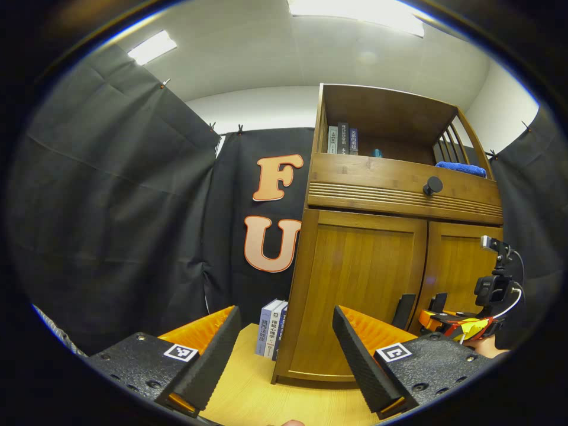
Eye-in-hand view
**How far away from the viewer does the surface at <168, 142> sit?**
~0.731 meters.

**Where along the depth axis is the surface at <376, 190>, counting from the camera?**
~0.380 meters.

**Could you estimate how far the surface at <210, 135> is from the camera?**
~1.027 meters.

**How far is the shoe cabinet @ <384, 260> located from the surface at <376, 190>?**
~0.171 meters.

**depth of the shoe cabinet @ <384, 260>**
~0.345 meters.

**Find the depth of the surface at <440, 270>.**
~0.289 meters.

